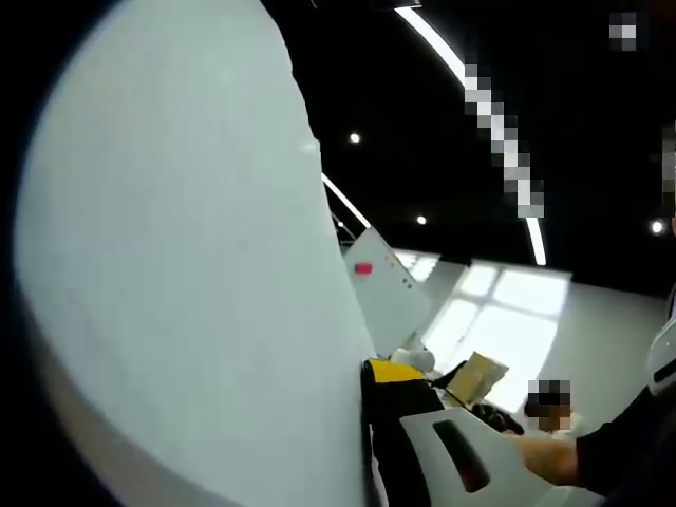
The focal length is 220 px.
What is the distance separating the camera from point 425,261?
13.174ft

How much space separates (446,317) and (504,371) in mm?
1588

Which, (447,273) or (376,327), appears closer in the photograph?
(376,327)

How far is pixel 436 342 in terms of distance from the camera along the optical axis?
2.692 meters

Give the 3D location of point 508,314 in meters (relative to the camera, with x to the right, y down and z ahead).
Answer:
(1.835, 0.726, 2.170)

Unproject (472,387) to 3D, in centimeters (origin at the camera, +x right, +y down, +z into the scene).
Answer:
(85.3, 97.8, 126.3)

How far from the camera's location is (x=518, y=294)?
222.9 cm

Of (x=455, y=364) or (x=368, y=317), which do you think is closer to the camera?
(x=368, y=317)

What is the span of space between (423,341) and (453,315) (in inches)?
22.11

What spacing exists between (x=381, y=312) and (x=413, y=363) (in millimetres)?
1163

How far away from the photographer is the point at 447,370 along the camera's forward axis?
2289 mm

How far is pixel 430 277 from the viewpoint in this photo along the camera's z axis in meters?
3.631

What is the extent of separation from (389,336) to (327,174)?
11.091 ft

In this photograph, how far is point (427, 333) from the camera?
289.1 centimetres

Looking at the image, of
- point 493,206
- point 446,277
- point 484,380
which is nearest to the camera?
point 484,380

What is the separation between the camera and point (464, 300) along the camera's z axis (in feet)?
9.316

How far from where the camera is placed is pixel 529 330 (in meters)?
1.811
